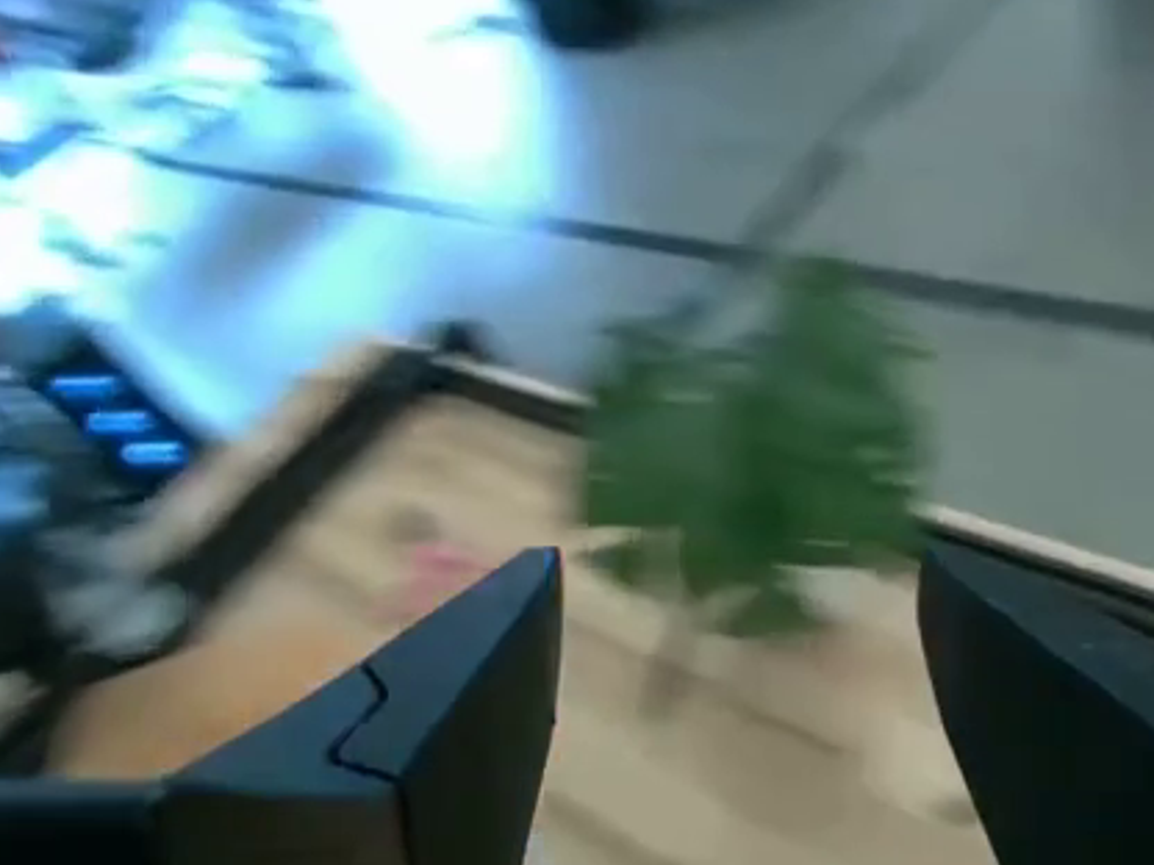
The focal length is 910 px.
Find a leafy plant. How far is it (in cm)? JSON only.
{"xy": [753, 458], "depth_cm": 38.1}
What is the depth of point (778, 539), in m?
0.38
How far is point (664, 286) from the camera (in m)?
2.40
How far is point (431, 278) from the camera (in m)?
2.86
